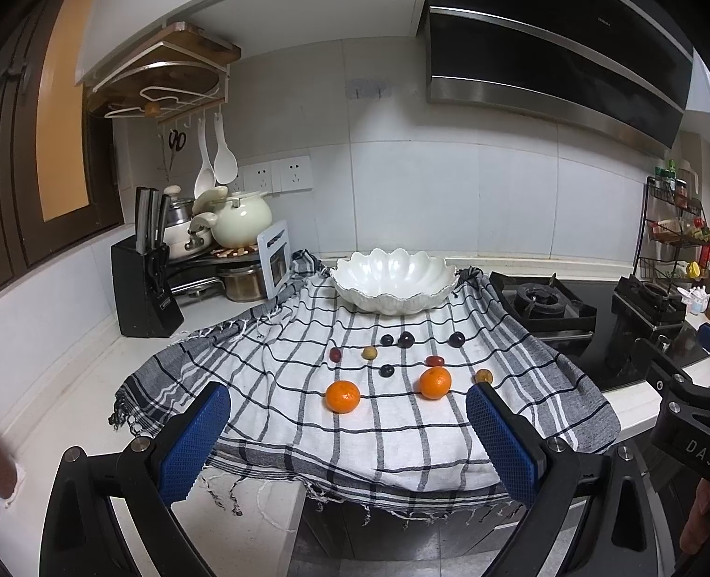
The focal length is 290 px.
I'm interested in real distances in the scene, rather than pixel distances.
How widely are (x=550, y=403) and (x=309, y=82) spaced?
0.846 m

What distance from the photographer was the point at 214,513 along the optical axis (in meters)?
0.208

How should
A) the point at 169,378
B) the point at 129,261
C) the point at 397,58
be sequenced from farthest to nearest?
the point at 397,58
the point at 129,261
the point at 169,378

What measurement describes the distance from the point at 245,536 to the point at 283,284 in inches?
22.62

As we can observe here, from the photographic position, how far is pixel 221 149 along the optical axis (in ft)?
1.932

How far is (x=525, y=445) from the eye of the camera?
0.214 ft

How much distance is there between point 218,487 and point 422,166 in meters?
0.764

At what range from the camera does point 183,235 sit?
61.5cm

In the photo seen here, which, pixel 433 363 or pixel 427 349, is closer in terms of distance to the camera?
pixel 433 363

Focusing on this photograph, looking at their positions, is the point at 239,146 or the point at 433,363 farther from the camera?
the point at 239,146

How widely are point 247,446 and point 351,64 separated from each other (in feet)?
2.675

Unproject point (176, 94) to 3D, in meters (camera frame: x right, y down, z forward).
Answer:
(-0.381, -0.430, 0.424)

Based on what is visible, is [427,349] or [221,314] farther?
[221,314]

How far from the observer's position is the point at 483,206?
0.696 meters

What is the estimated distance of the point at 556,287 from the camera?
22.76 inches

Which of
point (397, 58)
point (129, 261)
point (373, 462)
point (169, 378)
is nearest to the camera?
point (373, 462)

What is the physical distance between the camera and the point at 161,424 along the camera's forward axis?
318mm

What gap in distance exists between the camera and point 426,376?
36.5 centimetres

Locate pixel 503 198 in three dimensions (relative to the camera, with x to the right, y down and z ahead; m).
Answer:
(0.406, -0.248, 0.679)

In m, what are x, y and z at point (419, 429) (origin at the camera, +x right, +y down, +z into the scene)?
(0.081, 0.173, 0.318)

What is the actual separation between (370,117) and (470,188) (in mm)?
318

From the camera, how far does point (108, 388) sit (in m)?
0.371

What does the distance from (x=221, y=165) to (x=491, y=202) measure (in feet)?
2.309
